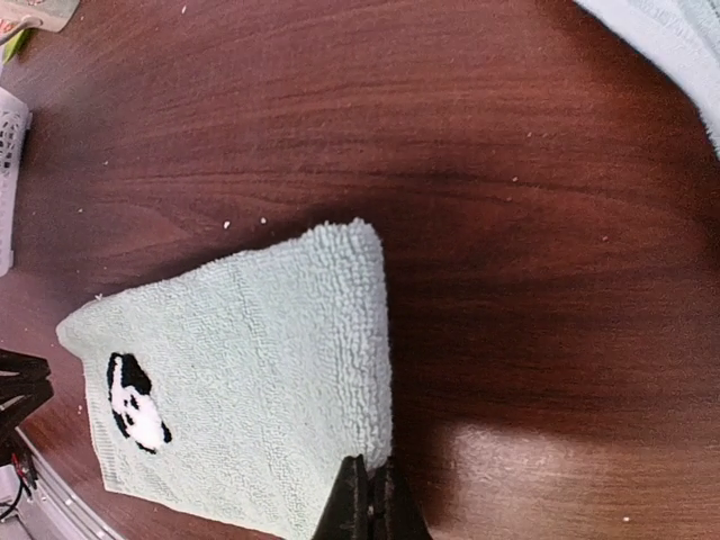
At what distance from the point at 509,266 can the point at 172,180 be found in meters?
0.167

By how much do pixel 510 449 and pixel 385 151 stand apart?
11.8 centimetres

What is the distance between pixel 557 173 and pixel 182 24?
222 millimetres

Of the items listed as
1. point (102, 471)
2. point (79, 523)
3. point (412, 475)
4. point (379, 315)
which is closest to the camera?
point (379, 315)

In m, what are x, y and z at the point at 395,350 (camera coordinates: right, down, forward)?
(0.011, 0.030, 0.136)

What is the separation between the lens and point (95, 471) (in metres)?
0.243

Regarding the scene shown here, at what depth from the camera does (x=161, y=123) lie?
0.185 m

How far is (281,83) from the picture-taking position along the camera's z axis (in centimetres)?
15.3

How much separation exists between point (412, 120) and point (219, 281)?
9.7 centimetres

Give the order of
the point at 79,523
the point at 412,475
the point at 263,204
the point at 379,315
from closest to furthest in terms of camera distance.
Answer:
the point at 379,315, the point at 412,475, the point at 263,204, the point at 79,523

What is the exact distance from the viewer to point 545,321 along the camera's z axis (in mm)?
116

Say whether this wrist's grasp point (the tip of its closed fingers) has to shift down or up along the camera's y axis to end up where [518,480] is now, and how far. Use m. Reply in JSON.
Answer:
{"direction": "down", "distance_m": 0.025}

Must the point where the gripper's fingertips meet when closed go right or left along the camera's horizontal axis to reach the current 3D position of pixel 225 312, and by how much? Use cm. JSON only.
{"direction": "left", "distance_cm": 5.8}

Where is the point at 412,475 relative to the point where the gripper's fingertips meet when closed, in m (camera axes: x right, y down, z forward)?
(0.017, 0.027, 0.043)

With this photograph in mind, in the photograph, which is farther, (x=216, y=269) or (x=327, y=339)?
(x=216, y=269)

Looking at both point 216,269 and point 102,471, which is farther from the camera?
point 102,471

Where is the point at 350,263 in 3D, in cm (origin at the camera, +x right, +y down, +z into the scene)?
(-0.5, -0.1, 11.7)

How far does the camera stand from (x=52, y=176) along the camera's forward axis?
0.251 meters

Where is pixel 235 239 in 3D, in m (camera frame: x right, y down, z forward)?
(-0.058, -0.013, 0.164)

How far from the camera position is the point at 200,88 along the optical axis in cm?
17.3

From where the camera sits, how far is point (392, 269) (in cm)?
13.6

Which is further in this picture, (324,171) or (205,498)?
(205,498)

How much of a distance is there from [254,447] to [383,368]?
8.0cm

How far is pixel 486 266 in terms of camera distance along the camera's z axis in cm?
12.4

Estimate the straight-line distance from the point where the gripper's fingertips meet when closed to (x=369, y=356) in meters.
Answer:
0.035

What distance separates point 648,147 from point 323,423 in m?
0.147

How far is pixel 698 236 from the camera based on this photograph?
0.094 meters
